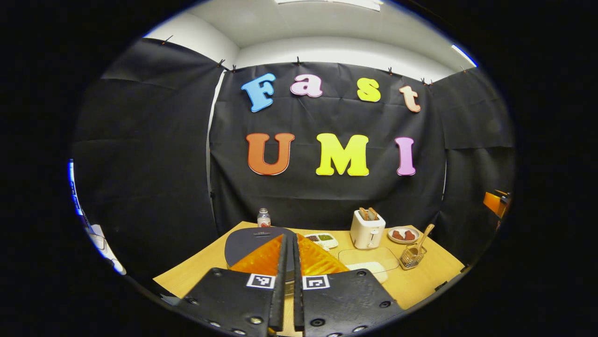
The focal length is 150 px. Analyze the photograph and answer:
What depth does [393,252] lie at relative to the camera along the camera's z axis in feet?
1.467

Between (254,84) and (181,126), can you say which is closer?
(181,126)

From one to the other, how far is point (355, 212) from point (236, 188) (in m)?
0.707

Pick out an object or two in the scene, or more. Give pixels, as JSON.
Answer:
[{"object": "lidded rice cooker", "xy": [250, 240]}]

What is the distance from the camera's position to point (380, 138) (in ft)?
2.639

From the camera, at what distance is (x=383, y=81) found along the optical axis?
0.805 m

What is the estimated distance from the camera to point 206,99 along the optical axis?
2.548 ft

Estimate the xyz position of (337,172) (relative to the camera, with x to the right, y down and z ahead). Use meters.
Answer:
(0.228, 0.021, 0.836)

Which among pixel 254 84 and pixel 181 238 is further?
pixel 254 84

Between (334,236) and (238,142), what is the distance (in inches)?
32.87

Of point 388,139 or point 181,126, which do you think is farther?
point 388,139

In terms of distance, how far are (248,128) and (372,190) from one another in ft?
2.838

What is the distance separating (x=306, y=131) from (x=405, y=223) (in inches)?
36.06

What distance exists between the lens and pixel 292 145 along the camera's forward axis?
86.2 centimetres

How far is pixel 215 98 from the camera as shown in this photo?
0.867 meters

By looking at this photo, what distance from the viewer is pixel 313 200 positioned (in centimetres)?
83.3

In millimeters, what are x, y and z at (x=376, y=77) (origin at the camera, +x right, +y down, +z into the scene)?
(601, -796, 813)

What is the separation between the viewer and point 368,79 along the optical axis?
0.821m
